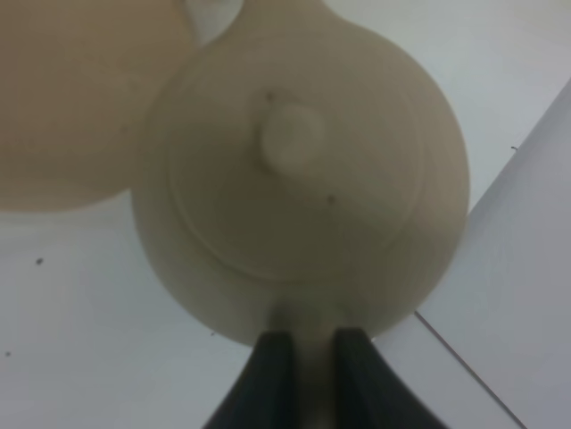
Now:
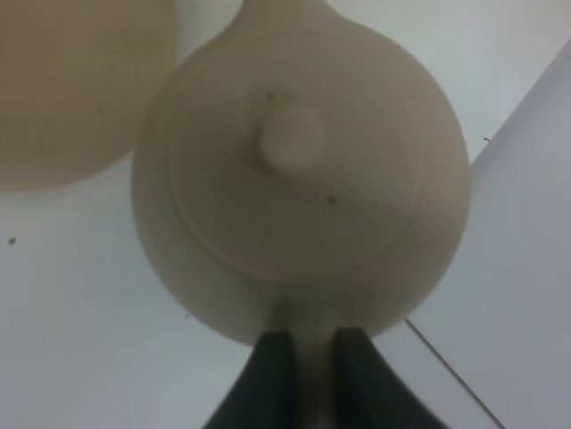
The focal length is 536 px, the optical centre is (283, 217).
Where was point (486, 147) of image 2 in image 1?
[514, 156]
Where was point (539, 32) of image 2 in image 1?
[564, 38]
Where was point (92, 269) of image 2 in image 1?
[118, 288]
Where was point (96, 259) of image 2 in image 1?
[122, 278]
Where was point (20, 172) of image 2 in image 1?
[46, 193]
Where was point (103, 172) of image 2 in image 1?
[127, 191]
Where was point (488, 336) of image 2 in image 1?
[522, 350]
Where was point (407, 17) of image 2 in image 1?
[427, 27]
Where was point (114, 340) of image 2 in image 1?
[141, 358]
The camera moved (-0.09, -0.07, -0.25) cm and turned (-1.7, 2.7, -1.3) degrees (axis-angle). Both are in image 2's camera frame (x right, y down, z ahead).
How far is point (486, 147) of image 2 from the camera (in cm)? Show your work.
Same point in image 1: (514, 156)
Lens distortion: small
Without the rotation = (514, 156) rotated by (1.7, -2.7, 1.3) degrees = (487, 146)
Shift in x = 487 − 486 = 1 px, too small to triangulate
Estimated depth ≈ 45.5 cm
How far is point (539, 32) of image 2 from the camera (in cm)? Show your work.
Same point in image 1: (564, 38)
Lens distortion: small
Without the rotation = (564, 38) rotated by (1.7, -2.7, 1.3) degrees = (539, 31)
Shift in y = 31 − 32 = -1 px, too small to triangulate
Estimated depth ≈ 38.6 cm
